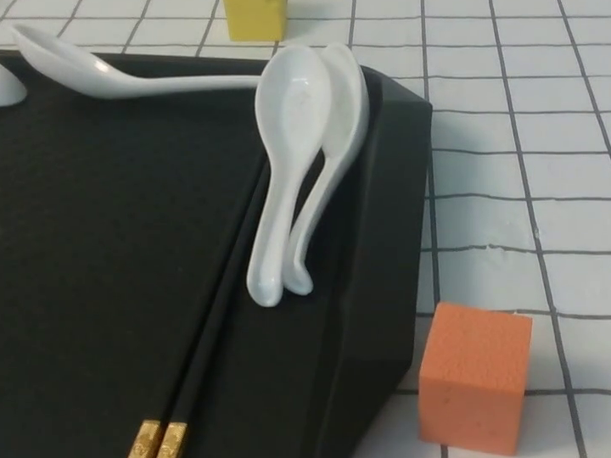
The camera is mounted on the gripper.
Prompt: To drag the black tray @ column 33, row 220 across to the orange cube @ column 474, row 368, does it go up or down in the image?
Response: Down.

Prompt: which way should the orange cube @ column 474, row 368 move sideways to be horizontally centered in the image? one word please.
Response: Left.

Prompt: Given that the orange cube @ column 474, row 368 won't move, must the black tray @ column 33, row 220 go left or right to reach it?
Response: Right.

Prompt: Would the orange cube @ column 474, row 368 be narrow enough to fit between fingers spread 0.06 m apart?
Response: Yes.

